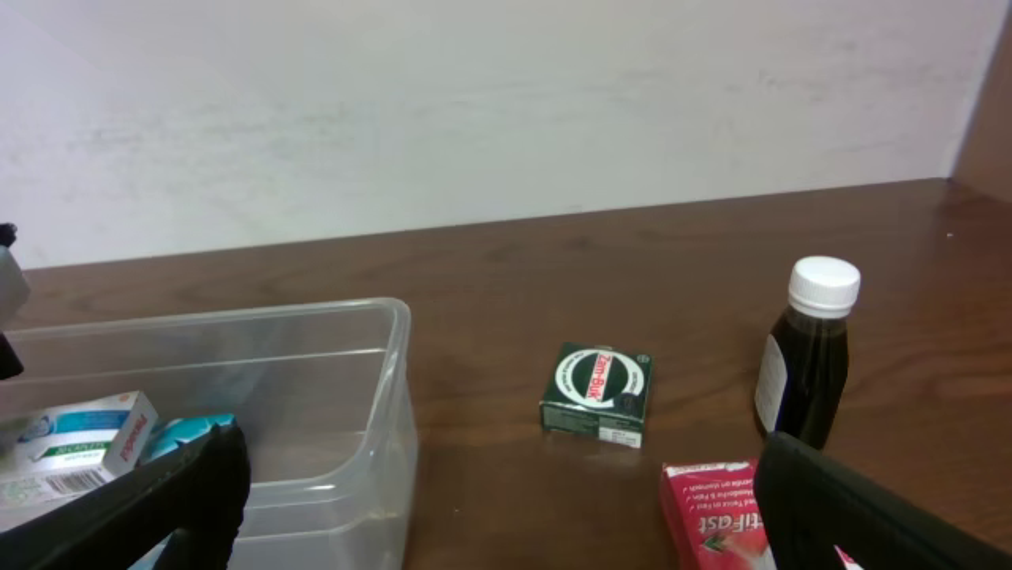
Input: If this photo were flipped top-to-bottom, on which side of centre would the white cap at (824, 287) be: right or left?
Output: right
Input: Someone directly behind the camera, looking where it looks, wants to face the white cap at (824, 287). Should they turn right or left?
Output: right
